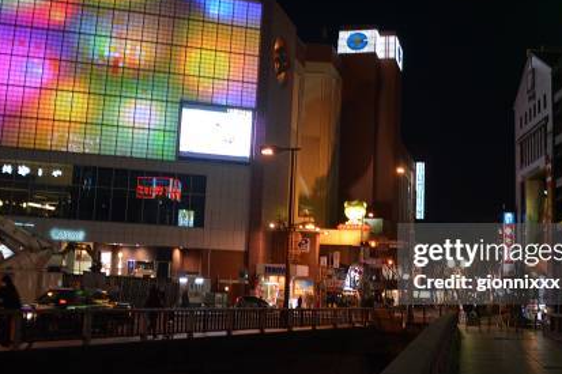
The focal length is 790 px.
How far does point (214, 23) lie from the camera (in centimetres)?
7364

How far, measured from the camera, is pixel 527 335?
140 feet

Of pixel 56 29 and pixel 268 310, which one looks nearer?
pixel 268 310

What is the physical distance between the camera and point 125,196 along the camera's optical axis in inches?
2692

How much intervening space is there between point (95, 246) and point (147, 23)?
67.4ft

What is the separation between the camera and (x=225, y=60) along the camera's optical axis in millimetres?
73531

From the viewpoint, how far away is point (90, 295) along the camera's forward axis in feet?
111

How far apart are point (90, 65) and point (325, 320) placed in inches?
1539

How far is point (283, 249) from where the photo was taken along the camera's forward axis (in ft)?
243

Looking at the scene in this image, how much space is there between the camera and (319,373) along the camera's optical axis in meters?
39.7

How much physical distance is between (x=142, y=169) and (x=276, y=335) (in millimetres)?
40237

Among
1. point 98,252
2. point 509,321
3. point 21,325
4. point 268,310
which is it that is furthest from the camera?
point 98,252

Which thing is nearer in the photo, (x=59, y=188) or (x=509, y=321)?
(x=509, y=321)

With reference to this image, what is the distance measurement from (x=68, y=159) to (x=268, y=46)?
69.2 feet

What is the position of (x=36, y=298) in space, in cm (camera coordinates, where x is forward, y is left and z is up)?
(3735, 1135, -517)

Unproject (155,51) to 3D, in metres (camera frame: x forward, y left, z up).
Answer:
(71.71, 11.30, 12.31)

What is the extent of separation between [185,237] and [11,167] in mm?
15489

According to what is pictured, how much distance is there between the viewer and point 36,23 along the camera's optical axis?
69.2 meters

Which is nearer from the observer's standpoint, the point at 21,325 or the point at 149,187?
the point at 21,325

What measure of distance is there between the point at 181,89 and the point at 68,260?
59.6ft

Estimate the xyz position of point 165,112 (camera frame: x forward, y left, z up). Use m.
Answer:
(71.02, 10.32, 6.70)

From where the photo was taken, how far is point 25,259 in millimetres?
43244

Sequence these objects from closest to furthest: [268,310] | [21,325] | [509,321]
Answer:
[21,325], [268,310], [509,321]
